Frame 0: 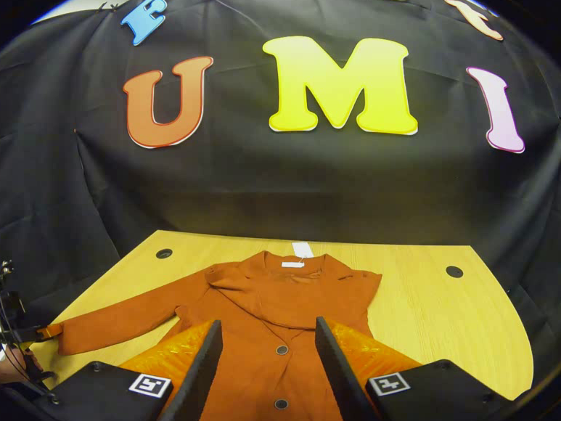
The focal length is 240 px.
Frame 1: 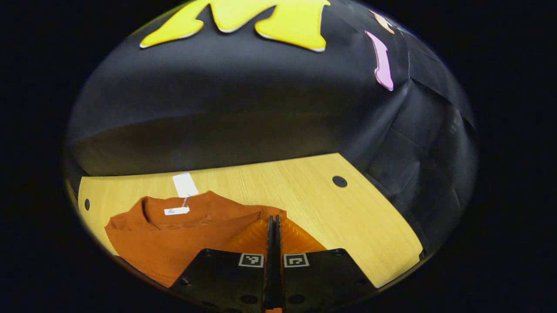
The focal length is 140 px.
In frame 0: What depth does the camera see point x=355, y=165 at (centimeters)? about 54.9 centimetres
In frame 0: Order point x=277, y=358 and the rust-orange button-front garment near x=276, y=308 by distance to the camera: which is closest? point x=277, y=358
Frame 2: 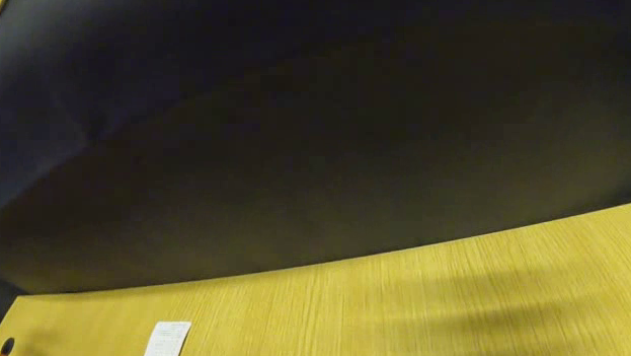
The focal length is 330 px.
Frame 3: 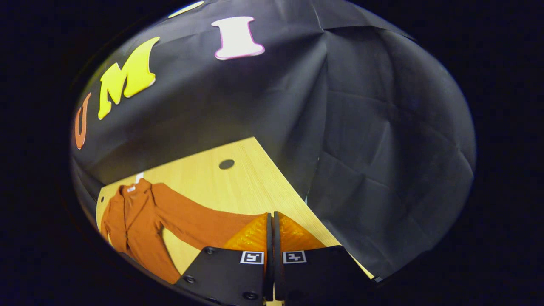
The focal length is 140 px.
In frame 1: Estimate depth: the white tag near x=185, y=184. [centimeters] about 25.3 centimetres
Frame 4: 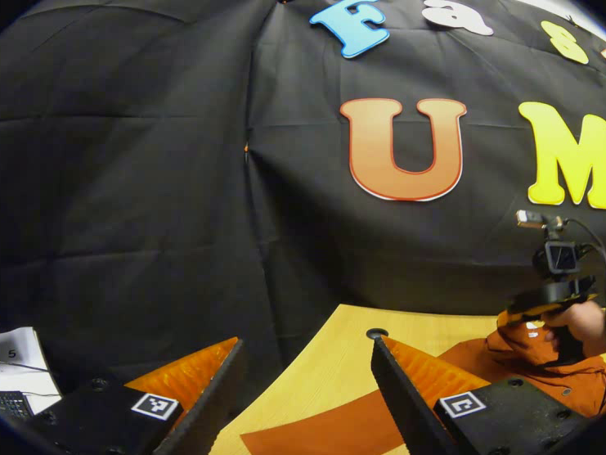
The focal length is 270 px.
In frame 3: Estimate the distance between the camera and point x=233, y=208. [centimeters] about 27.4 centimetres
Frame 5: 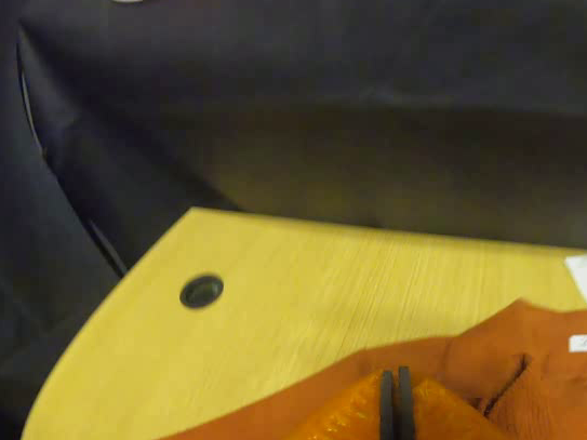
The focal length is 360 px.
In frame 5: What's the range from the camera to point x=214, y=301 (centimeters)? about 36.0 centimetres
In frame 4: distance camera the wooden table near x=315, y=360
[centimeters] about 42.4 centimetres
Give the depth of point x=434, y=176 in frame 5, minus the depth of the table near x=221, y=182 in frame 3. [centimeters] -7.0 centimetres
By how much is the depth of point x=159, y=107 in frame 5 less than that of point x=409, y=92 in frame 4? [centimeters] 19.2 centimetres
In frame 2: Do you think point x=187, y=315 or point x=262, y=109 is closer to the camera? point x=262, y=109
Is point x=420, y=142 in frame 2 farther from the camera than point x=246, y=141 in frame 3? no
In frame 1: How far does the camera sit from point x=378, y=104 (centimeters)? about 36.4 centimetres
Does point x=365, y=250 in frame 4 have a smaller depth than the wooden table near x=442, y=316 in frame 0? no
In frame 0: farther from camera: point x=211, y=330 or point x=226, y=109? point x=226, y=109
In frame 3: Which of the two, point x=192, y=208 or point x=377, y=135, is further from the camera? point x=377, y=135
